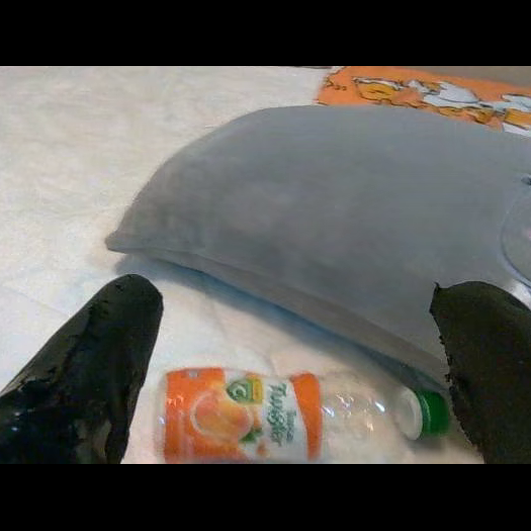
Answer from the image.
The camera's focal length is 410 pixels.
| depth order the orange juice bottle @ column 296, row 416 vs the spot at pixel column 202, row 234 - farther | the spot at pixel column 202, row 234 |
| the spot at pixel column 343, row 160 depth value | 30.0 cm |
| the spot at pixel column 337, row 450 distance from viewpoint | 26.8 cm |
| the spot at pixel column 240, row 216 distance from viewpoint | 31.4 cm |
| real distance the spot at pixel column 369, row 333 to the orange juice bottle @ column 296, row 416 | 7.7 cm |
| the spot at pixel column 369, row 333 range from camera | 28.2 cm |
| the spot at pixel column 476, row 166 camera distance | 27.6 cm |
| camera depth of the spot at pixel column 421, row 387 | 28.1 cm |
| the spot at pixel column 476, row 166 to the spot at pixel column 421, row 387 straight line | 15.5 cm |
